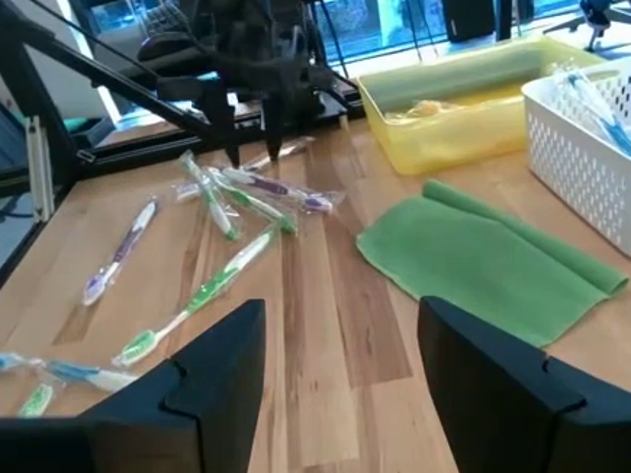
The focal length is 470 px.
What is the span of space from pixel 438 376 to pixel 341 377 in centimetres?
24.1

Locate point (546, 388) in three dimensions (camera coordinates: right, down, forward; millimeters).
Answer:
(31, 21, 64)

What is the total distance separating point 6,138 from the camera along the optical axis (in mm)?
2877

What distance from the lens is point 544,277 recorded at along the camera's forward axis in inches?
13.73

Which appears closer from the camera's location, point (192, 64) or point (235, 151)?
point (235, 151)

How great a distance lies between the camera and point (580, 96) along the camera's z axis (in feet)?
1.416

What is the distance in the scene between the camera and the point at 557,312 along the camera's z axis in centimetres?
32.8

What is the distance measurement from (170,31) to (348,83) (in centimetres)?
53.3

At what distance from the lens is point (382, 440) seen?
0.282 meters

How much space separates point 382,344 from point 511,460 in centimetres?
27.6

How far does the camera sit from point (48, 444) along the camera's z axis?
0.112 feet

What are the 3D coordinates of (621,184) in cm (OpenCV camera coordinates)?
(21.6, -3.6, 33.4)

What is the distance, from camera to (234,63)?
0.435 meters

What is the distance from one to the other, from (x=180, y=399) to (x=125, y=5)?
3.711 metres

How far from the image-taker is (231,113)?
46.8 cm

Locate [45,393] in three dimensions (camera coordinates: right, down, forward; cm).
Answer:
(-20.8, 12.1, 35.6)

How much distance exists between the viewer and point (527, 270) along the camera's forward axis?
1.171 ft

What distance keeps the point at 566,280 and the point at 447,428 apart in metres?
0.298

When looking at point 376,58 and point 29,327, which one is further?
point 376,58

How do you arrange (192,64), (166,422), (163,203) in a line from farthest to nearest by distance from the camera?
(192,64) > (163,203) > (166,422)

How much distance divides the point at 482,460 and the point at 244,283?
36.1cm

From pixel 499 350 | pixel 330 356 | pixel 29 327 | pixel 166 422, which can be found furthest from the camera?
pixel 29 327

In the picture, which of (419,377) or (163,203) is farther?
(163,203)
